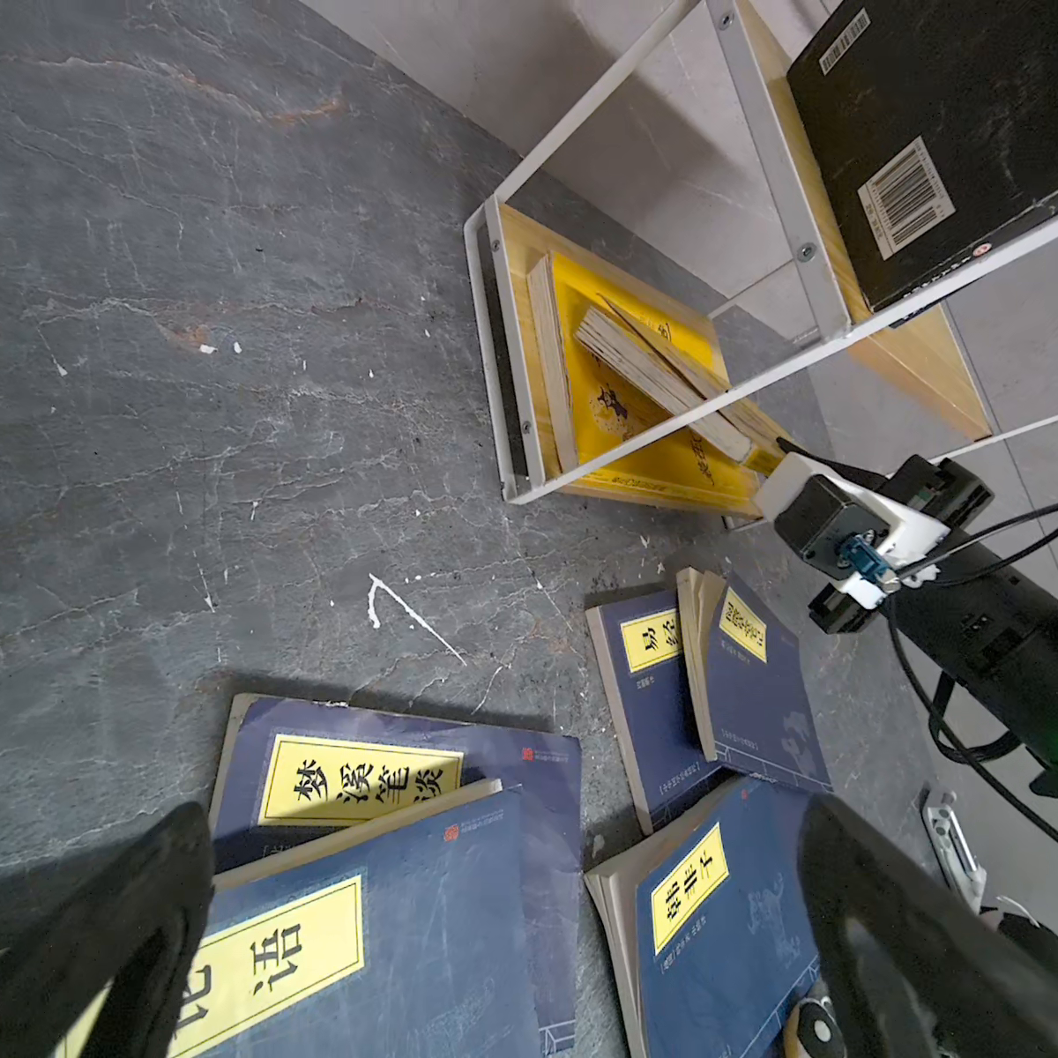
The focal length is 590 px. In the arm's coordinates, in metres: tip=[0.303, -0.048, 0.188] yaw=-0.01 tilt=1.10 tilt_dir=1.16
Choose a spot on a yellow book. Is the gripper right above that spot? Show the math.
Yellow book: at (677, 472)
Where the gripper would land: (203, 848)
Gap right in the image ≈ 0.256 m
Gap up in the image ≈ 0.221 m
Image right, in the arm's axes = (cos(yaw), sin(yaw)) = (cos(-0.01), sin(-0.01)) = (1.000, -0.010)
Image up, in the arm's axes = (-sin(yaw), cos(yaw)) = (0.010, 1.000)
Move = gap right × image right + gap up × image up = 0.256 × (1.000, -0.010) + 0.221 × (0.010, 1.000) = (0.258, 0.218) m
New position = tip + move = (0.303, -0.048) + (0.258, 0.218) = (0.561, 0.170) m
Length of the move = √(0.258² + 0.218²) = 0.338 m
Lined up (within 0.02 m)? 0.338 ≥ 0.02, so no
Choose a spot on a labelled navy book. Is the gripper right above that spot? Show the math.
Labelled navy book: at (753, 714)
Where the gripper would land: (203, 848)
Gap right in the image ≈ 0.358 m
Gap up in the image ≈ 0.080 m
Image right, in the arm's axes = (cos(yaw), sin(yaw)) = (cos(-0.01), sin(-0.01)) = (1.000, -0.010)
Image up, in the arm's axes = (-sin(yaw), cos(yaw)) = (0.010, 1.000)
Move = gap right × image right + gap up × image up = 0.358 × (1.000, -0.010) + 0.080 × (0.010, 1.000) = (0.359, 0.076) m
New position = tip + move = (0.303, -0.048) + (0.359, 0.076) = (0.662, 0.028) m
Length of the move = √(0.359² + 0.076²) = 0.367 m
Lined up (within 0.02 m)? 0.367 ≥ 0.02, so no
